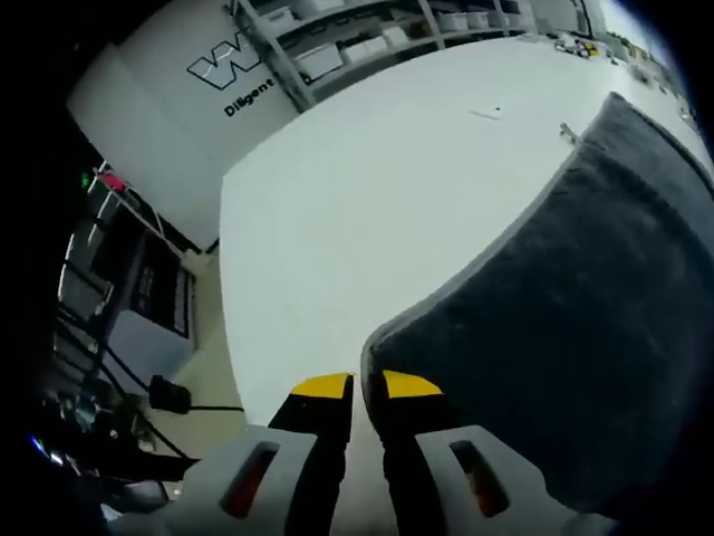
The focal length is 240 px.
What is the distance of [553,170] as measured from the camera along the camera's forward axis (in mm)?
165

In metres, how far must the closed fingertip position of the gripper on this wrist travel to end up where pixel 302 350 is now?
0.07

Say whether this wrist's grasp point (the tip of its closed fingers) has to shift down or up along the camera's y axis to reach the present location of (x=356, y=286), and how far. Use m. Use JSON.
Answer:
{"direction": "up", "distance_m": 0.035}

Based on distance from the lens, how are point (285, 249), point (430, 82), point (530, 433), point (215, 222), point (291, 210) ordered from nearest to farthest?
point (530, 433)
point (285, 249)
point (291, 210)
point (430, 82)
point (215, 222)

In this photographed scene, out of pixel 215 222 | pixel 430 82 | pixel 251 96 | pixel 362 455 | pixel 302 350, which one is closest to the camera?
pixel 362 455

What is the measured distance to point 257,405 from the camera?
16.9cm

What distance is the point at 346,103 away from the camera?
0.51m

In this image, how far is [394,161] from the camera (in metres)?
0.27

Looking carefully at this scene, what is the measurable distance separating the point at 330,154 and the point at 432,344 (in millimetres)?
325

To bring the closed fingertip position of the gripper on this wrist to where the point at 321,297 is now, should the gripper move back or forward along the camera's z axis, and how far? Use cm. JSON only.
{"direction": "forward", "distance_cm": 7.8}

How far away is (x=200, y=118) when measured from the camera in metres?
1.43

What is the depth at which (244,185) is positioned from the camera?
45.9 centimetres

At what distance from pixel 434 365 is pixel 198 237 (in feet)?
8.26

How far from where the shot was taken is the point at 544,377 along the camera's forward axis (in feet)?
0.32

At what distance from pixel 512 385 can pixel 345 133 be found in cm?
43.1

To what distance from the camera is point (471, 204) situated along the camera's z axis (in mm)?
187

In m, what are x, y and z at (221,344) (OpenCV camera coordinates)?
(-0.966, 0.530, 1.373)

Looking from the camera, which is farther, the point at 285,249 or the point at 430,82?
the point at 430,82

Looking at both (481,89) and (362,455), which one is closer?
(362,455)

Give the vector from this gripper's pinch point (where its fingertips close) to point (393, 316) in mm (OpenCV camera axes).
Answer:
(26, -16, 42)

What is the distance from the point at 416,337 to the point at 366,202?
15.4cm

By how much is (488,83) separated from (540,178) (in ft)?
1.09

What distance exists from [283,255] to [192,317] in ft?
6.31

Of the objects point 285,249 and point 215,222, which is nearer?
point 285,249

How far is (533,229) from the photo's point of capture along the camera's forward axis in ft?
0.48

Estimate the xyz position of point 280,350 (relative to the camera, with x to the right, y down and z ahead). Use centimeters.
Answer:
(-7.1, 7.2, 19.1)

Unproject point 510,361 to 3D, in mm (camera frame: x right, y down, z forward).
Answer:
(89, 55, 112)
